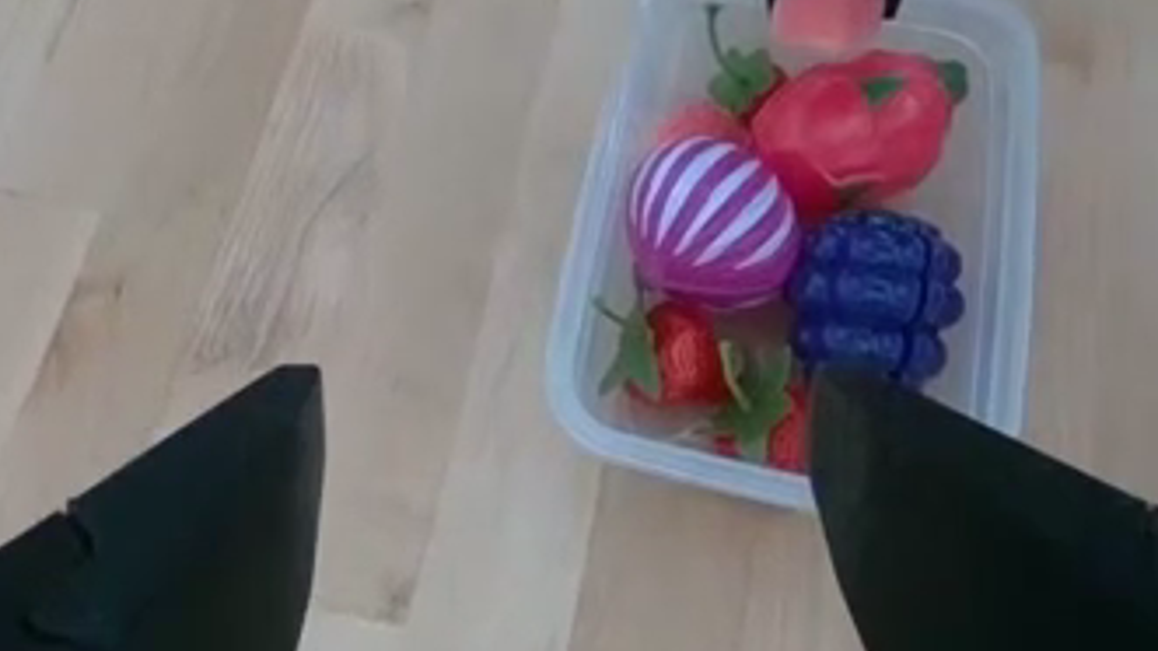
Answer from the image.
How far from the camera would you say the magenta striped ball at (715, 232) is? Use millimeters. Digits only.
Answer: 323
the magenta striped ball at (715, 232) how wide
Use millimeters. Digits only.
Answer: 48
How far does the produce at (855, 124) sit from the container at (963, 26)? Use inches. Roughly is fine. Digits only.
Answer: 2
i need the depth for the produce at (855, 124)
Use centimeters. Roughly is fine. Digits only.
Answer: 34
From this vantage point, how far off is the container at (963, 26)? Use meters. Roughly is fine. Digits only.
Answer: 0.35
